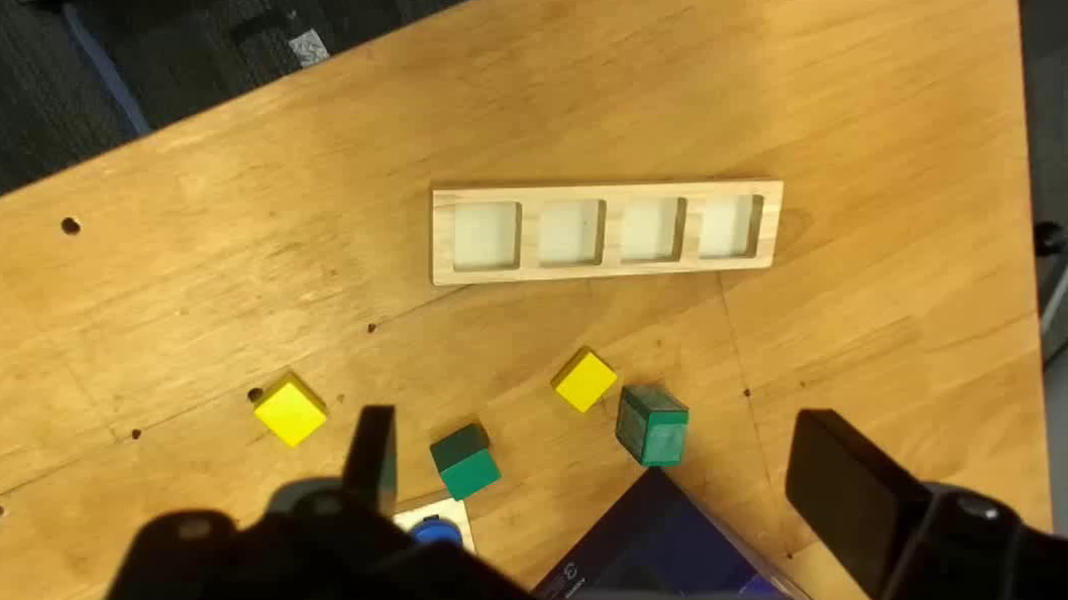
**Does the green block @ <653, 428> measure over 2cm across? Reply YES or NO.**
YES.

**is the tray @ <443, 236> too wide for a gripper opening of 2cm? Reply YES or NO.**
YES.

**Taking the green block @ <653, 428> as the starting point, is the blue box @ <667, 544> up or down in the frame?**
Down.

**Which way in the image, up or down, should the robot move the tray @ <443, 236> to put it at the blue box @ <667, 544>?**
Down.

